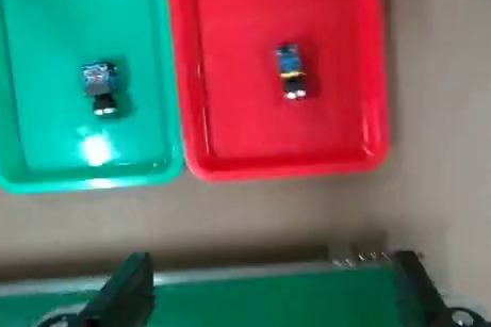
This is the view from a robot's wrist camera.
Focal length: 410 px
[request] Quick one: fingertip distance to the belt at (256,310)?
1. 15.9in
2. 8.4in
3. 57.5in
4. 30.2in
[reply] 1.
